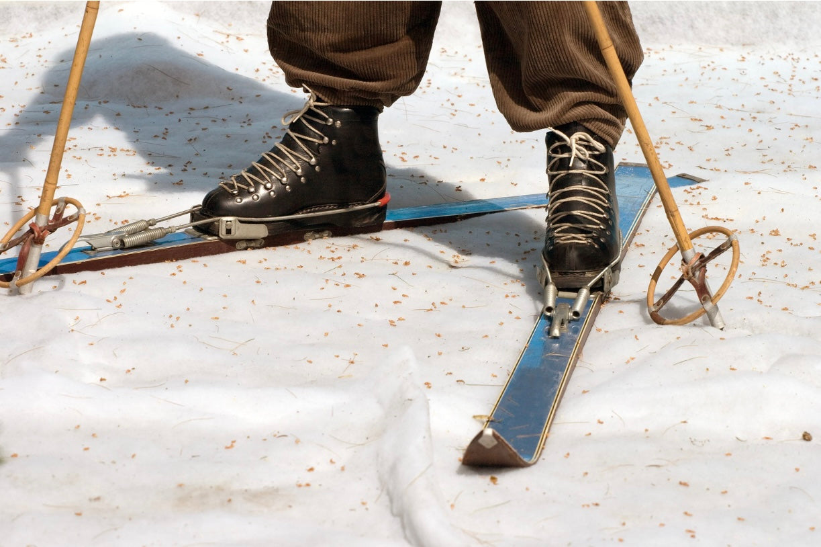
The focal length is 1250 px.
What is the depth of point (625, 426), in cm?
157.5
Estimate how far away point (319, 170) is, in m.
2.119
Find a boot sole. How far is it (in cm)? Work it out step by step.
Location: (311, 222)
Edge pixels: (193, 226), (383, 218)
Size in the image = sqrt((383 - 193)^2 + (226 - 218)^2) = 190 px
True size: about 33.1 cm
Distance = focal length * true size / size in the image = 1250 * 33.1 / 190 = 217.8 cm
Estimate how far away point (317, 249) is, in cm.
212.6
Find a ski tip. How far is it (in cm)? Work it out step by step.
Location: (492, 451)
Edge pixels: (467, 447), (532, 461)
Size in the image = sqrt((532 - 467)^2 + (461 - 447)^2) = 66 px
True size: about 7.9 cm
Distance = focal length * true size / size in the image = 1250 * 7.9 / 66 = 149.6 cm
